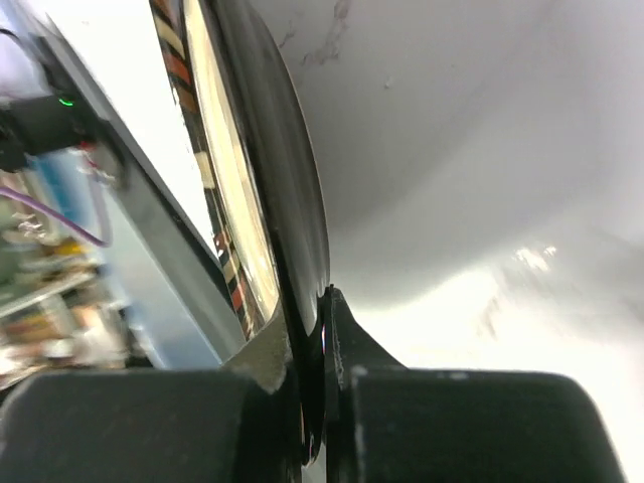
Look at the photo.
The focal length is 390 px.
viewer distance to the surface at (417,227):
171 mm
farther of the surface at (406,350) and the surface at (143,312):
the surface at (143,312)
the surface at (340,248) z-depth:
215 mm
